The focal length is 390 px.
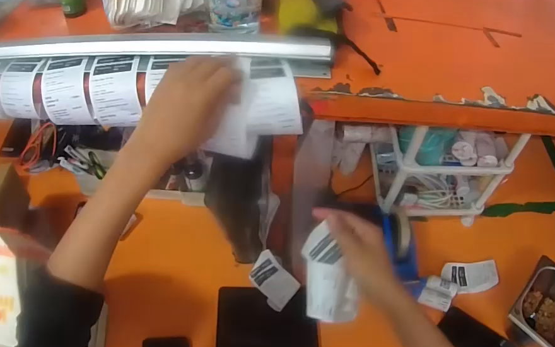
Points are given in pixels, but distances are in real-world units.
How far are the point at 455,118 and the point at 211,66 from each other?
269 mm

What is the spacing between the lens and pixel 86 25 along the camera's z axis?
0.487 m

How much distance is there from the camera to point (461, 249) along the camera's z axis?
72.1 centimetres

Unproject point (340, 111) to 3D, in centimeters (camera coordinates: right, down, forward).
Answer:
(6.5, -6.4, 39.4)

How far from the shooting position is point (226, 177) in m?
0.567

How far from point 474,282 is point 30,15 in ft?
2.987

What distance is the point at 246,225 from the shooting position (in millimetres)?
598

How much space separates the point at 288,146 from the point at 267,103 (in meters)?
0.106

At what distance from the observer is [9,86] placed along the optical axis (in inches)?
15.18

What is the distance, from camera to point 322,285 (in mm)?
379

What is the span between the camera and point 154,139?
32.8cm

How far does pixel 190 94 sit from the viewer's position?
33.2 cm

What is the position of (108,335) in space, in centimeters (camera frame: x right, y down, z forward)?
(-27.8, 28.3, 57.2)

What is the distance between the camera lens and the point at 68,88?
0.382m

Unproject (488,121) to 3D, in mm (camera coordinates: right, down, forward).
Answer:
(244, -54, 396)
